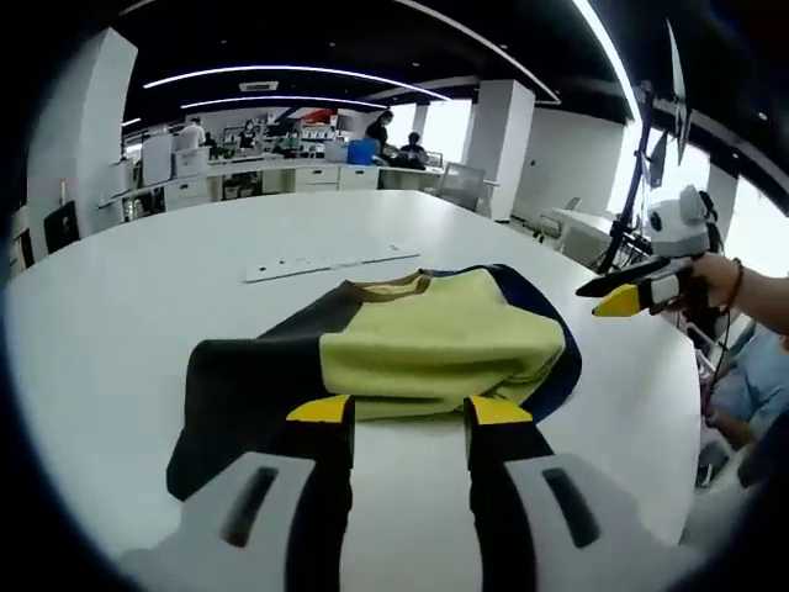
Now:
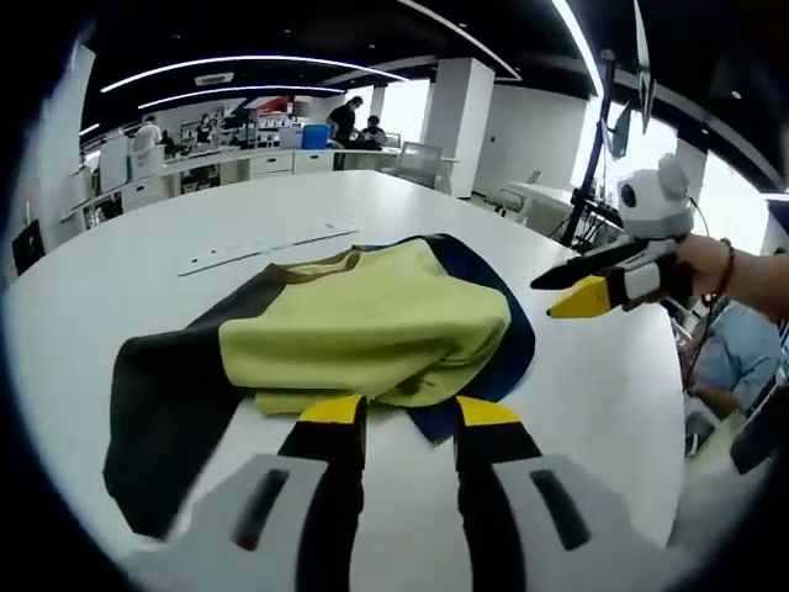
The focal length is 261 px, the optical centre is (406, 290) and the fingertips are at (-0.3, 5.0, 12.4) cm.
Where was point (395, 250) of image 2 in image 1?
[461, 278]
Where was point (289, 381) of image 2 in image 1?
[377, 390]
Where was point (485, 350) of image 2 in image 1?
[544, 370]
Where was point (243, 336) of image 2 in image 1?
[337, 348]
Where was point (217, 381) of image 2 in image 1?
[307, 388]
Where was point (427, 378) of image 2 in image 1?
[500, 392]
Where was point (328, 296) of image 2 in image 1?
[405, 316]
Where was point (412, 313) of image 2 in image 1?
[483, 336]
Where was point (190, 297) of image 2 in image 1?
[261, 305]
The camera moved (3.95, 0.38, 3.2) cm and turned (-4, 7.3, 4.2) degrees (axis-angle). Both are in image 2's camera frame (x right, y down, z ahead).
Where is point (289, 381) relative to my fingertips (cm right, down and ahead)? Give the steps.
Same point in image 1: (377, 390)
Lens distortion: too large to triangulate
Depth ≈ 14.0 cm
Right of the camera ≈ -7.1 cm
Down from the camera ≈ 5.6 cm
Offset = (right, down, depth) - fingertips = (-7.1, 5.6, 14.0) - (-0.3, 5.0, 12.4) = (-6.8, 0.6, 1.6) cm
Between the fingers? no
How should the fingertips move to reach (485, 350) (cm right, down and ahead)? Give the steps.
Same point in image 1: (544, 370)
Lens distortion: too large to triangulate
Depth ≈ 17.7 cm
Right of the camera ≈ 5.6 cm
Down from the camera ≈ 4.3 cm
Offset = (right, down, depth) - fingertips = (5.6, 4.3, 17.7) - (-0.3, 5.0, 12.4) = (5.9, -0.7, 5.3) cm
Between the fingers? no
